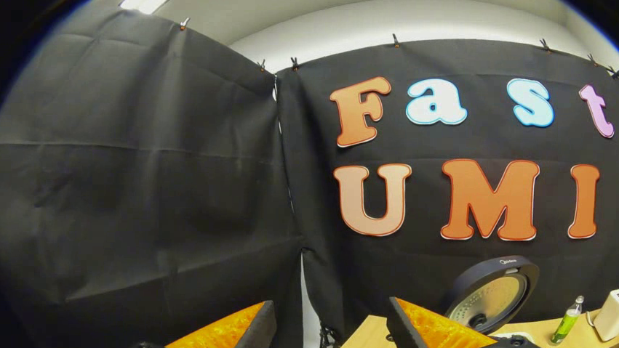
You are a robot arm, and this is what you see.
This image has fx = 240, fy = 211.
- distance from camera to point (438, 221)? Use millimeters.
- 721 millimeters
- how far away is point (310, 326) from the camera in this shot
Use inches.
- 42.3 inches
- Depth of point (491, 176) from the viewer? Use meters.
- 0.618 meters
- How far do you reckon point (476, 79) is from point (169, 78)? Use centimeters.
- 109.3 centimeters
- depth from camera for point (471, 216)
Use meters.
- 0.649 meters
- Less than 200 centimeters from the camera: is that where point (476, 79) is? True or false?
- true
